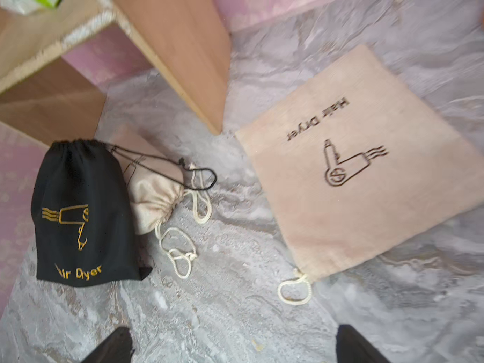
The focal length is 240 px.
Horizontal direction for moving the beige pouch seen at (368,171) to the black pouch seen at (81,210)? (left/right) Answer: left
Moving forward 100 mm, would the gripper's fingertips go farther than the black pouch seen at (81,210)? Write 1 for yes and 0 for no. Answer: 0
